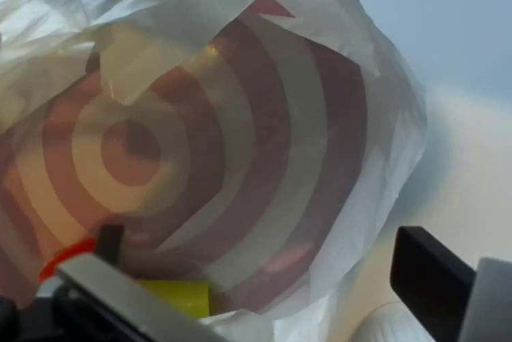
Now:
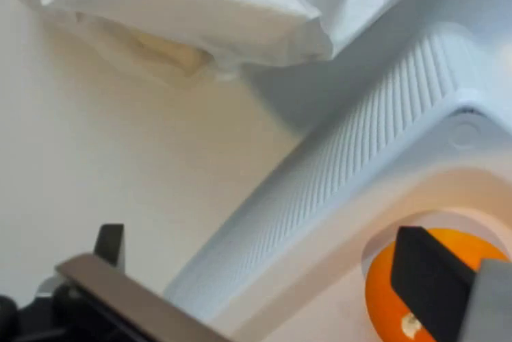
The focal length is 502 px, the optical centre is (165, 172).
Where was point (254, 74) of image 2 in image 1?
out of view
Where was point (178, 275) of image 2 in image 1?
out of view
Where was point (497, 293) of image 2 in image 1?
on the gripper
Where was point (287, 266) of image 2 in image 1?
out of view
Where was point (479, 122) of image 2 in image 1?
out of view
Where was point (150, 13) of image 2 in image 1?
out of view
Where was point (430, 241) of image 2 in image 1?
on the gripper
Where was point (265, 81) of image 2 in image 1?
out of view
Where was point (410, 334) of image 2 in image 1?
out of view
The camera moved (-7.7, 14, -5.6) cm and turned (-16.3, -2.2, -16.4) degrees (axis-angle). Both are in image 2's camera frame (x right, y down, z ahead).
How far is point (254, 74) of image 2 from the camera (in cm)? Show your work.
Same point in image 1: out of view, so can't triangulate
Depth ≈ 44.6 cm
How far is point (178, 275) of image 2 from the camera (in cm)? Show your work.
Same point in image 1: out of view, so can't triangulate
Depth ≈ 56.6 cm
